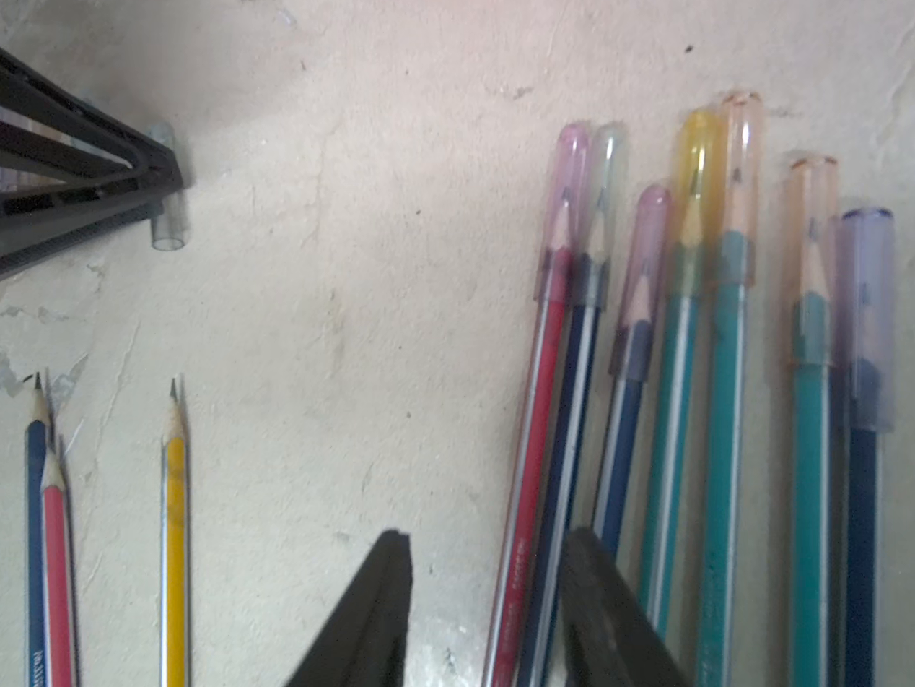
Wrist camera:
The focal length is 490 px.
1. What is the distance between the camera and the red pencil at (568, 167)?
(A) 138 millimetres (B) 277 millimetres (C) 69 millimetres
(A) 138 millimetres
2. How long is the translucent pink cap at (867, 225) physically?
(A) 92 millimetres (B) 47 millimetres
(B) 47 millimetres
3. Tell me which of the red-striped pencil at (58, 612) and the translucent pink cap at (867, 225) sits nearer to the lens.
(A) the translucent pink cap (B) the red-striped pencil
(A) the translucent pink cap
